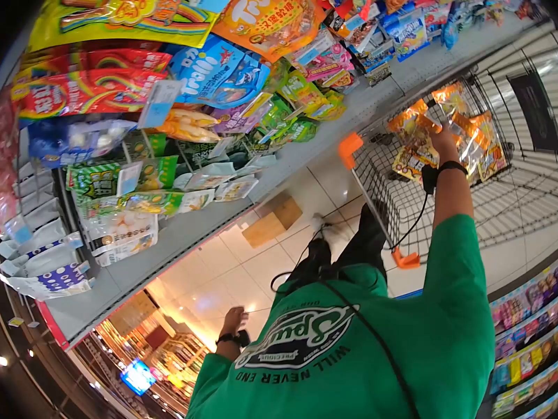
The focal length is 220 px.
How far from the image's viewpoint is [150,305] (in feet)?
13.685

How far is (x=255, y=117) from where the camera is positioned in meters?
0.667

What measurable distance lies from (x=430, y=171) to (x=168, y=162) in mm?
599

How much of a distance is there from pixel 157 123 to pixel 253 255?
5.480ft

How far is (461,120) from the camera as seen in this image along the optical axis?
493 mm

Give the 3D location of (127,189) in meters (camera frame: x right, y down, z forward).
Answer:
(-0.290, -0.041, 0.334)

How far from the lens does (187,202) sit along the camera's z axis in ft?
3.230

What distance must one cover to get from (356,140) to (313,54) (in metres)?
0.221

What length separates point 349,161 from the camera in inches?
19.01

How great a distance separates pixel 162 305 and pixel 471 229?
5.520m

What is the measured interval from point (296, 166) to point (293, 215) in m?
0.325

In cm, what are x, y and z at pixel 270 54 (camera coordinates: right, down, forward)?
(-2.0, -29.8, 33.2)

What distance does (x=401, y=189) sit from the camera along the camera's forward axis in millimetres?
738

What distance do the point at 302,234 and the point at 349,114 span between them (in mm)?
874

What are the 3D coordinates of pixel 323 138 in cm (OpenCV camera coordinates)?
(24.7, -39.9, 114.1)

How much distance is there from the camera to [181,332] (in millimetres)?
4323

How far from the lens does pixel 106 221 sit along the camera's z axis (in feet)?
1.591

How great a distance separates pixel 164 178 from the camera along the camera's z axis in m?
0.454
